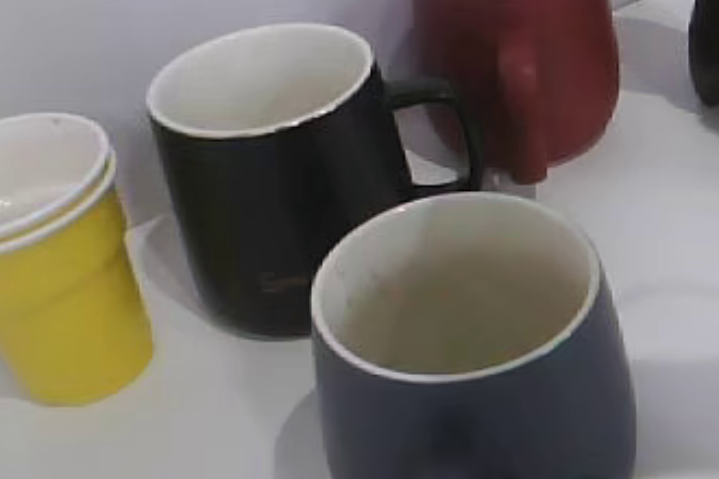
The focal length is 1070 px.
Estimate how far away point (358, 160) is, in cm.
37.9
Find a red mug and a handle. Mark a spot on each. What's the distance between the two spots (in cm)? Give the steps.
Red mug: pixel (510, 3), depth ≈ 43.3 cm
Handle: pixel (415, 90), depth ≈ 40.4 cm
Difference in the image plane ≈ 5.4 cm
Depth difference = 43.3 − 40.4 = 2.9 cm
Straight-line distance = √(difference in the image plane² + depth difference²) = √(5.4² + 2.9²) = 6.1 cm
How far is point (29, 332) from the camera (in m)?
0.362
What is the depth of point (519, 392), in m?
0.266
